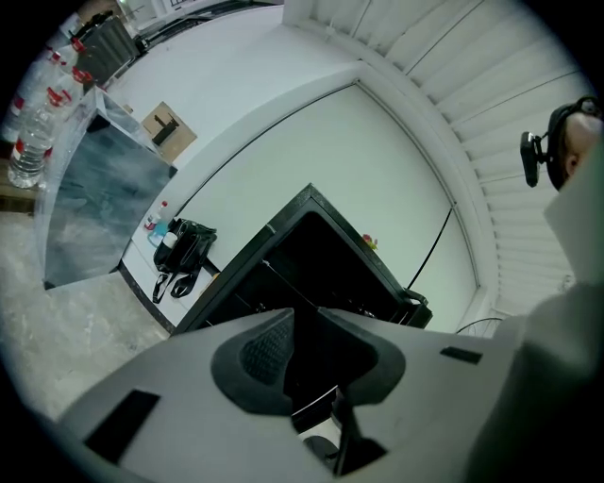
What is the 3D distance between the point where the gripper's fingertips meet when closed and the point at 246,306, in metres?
0.481

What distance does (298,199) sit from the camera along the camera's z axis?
24.9cm

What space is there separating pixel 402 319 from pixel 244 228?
888 mm

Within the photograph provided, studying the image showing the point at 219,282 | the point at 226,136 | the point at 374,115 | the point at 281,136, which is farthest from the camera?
the point at 374,115

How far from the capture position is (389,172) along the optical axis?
3.392ft

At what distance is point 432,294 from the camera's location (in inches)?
45.49

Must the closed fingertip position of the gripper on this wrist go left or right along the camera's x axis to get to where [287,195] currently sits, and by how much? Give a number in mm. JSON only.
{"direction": "left", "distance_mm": 117}

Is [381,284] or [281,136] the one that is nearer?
[381,284]

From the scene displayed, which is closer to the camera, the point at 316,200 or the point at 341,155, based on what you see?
the point at 316,200

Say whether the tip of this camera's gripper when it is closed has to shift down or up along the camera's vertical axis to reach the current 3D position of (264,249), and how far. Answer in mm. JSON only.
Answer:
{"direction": "up", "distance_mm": 38}

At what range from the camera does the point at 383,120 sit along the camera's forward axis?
1.045 meters

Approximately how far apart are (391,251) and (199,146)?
4.887 feet

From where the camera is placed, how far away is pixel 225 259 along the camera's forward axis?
84.6 centimetres

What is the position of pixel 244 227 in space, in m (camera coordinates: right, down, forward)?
(-0.376, -0.081, 0.863)

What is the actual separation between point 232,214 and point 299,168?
0.543 m

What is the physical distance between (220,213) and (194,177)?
29.0 centimetres

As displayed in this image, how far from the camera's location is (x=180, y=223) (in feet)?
1.900

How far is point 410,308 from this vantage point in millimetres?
279

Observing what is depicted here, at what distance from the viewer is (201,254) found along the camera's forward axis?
714mm

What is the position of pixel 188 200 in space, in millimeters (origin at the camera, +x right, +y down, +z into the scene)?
(-797, -277, 804)

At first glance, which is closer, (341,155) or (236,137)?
(236,137)

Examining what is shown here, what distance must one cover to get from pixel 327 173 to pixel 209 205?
0.835 meters

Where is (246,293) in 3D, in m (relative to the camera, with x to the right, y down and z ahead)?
(-0.214, 0.200, 0.494)

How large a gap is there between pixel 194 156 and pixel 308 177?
707 millimetres

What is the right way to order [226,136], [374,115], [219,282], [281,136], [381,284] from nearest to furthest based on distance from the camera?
[219,282], [381,284], [226,136], [281,136], [374,115]

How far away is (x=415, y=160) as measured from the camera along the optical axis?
1.108 meters

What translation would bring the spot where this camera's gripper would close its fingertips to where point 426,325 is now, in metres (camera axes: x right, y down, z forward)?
(0.275, 0.145, 0.131)
